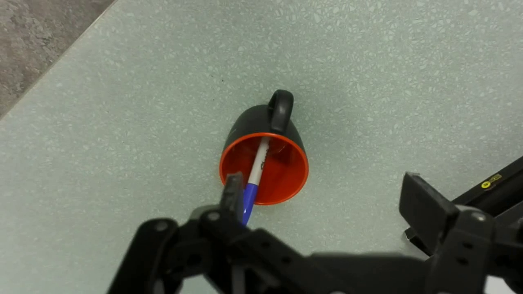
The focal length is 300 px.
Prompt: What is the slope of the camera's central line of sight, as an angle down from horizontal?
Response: 59 deg

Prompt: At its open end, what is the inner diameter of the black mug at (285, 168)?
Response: 8.2 centimeters

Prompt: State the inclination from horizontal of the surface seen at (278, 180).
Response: 83 deg

